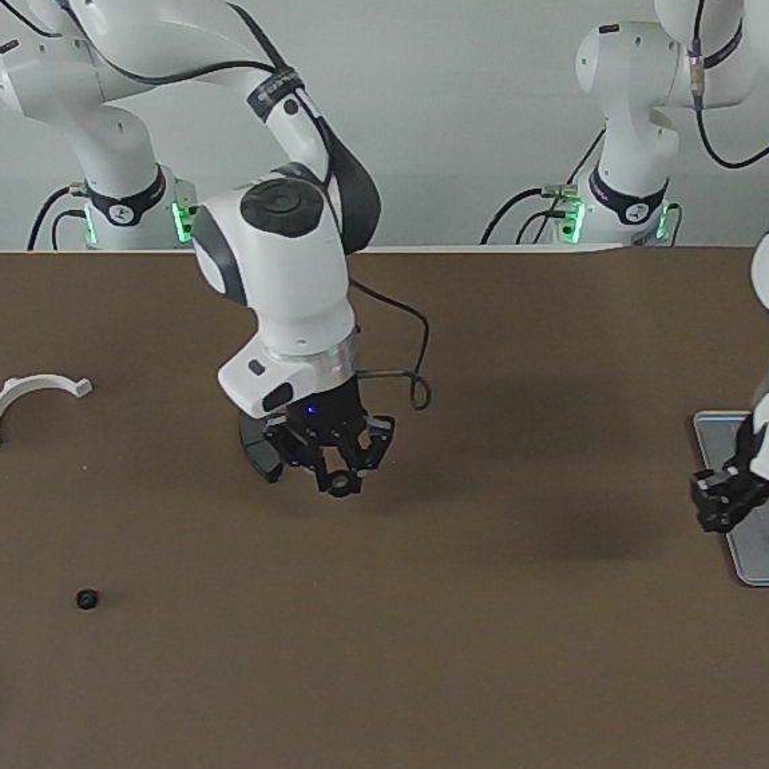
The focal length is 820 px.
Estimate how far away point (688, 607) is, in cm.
91.9
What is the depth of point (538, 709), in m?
0.85
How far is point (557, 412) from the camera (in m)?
1.07
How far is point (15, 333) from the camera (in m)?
1.14
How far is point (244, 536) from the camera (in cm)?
96.1
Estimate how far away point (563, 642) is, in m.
0.89
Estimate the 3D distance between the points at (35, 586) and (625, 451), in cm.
72.1
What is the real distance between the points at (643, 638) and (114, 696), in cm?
56.7
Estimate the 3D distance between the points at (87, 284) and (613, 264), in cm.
77.8
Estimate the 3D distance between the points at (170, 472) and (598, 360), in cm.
58.8
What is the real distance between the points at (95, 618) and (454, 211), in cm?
141.8
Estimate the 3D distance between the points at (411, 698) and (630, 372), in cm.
53.1
